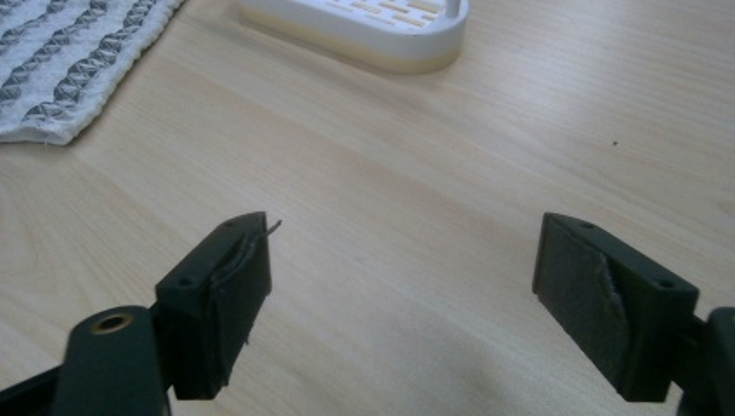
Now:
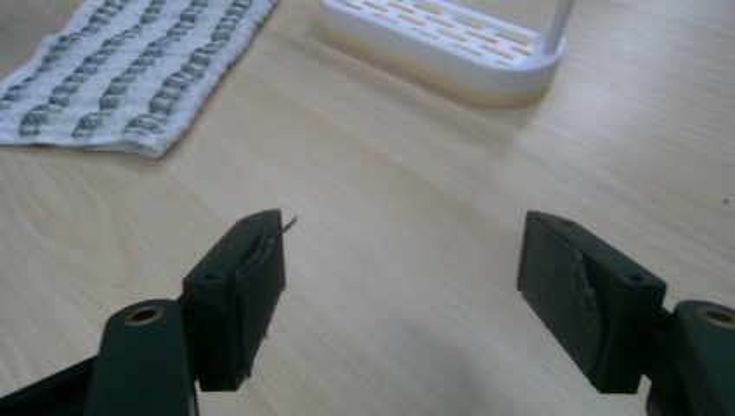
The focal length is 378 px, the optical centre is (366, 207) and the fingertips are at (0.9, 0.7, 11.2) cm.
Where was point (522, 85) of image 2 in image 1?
[433, 50]
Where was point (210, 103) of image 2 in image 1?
[123, 88]
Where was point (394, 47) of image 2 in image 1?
[309, 22]
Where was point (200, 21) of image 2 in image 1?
[111, 8]
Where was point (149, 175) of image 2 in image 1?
[58, 164]
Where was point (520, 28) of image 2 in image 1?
out of view
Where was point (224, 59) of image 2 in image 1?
[137, 44]
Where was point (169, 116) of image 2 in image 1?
[77, 102]
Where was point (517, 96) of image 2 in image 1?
[429, 61]
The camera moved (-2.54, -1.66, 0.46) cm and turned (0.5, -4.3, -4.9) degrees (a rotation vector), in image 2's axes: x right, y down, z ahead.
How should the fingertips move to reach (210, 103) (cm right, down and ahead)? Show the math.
In image 1: (123, 88)
Lens distortion: small
With the camera's turn undone = (123, 88) rotated by (-0.5, 4.3, 4.9) degrees = (172, 78)
Disparity in x = 172 - 210 = -38 px
Pixels from centre = 172 - 366 = -194 px
Depth = (focal length * move right - pixels from centre * move ahead) / disparity = (378 * (-2.54) - (-194) * 0.46) / (-38) = (-960.12 - (-89.24)) / (-38) = -870.88 / (-38) = 22.9 cm
Right of the camera = (x - centre x) * depth / focal length = (210 - 366) * 22.9 / 378 = -9.5 cm
Down from the camera = (y - centre y) * depth / focal length = (103 - 207) * 22.9 / 378 = -6.3 cm
From the fingertips = (right, down, depth) - fingertips = (-9.5, -6.3, 22.9) - (0.9, 0.7, 11.2) = (-10.4, -7.0, 11.7) cm
Between the fingers? no
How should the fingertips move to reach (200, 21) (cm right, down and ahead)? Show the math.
In image 1: (111, 8)
Lens distortion: small
With the camera's turn undone = (111, 8) rotated by (-0.5, 4.3, 4.9) degrees = (168, 2)
Disparity in x = 168 - 200 = -32 px
Pixels from centre = 168 - 366 = -198 px
Depth = (focal length * move right - pixels from centre * move ahead) / disparity = (378 * (-2.54) - (-198) * 0.46) / (-32) = (-960.12 - (-91.08)) / (-32) = -869.04 / (-32) = 27.2 cm
Right of the camera: about -12.1 cm
Down from the camera: about -13.5 cm
From the fingertips = (right, down, depth) - fingertips = (-12.1, -13.5, 27.2) - (0.9, 0.7, 11.2) = (-13.0, -14.2, 16.0) cm
Between the fingers? no
